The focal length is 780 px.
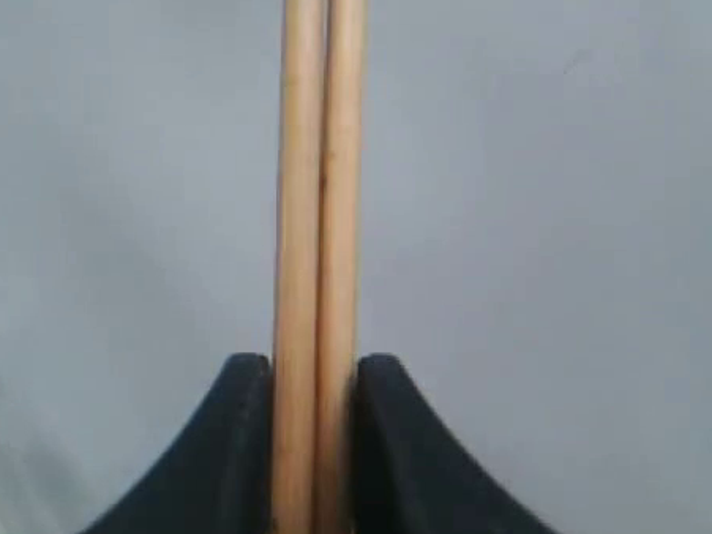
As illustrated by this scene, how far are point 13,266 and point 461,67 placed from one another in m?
0.47

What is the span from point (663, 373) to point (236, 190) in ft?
0.81

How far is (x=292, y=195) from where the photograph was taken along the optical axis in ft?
0.37

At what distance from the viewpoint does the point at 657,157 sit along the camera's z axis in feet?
1.04

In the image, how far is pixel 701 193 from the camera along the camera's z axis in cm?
31.7

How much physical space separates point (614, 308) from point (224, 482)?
320mm

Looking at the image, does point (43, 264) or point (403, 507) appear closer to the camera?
point (403, 507)

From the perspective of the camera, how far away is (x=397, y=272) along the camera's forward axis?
1.487ft

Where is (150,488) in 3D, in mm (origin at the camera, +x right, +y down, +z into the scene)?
(-21, 22, 81)

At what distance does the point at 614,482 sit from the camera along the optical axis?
1.390 feet

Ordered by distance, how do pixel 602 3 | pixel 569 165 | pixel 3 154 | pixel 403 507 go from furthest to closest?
pixel 3 154
pixel 569 165
pixel 602 3
pixel 403 507

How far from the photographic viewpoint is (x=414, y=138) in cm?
39.4

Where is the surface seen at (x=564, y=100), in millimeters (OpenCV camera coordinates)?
(89, -72, 335)

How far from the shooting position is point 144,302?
0.58 metres

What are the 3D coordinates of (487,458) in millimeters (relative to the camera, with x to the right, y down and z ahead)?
(77, 112, 480)

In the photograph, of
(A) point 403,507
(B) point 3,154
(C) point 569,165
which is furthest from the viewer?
(B) point 3,154

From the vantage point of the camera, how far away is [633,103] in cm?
31.6

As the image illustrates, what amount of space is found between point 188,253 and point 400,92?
20.7 centimetres

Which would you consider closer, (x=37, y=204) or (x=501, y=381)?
(x=501, y=381)

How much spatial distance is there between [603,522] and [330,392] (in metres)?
0.37

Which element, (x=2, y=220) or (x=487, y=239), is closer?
(x=487, y=239)

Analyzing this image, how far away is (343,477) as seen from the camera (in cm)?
11.4
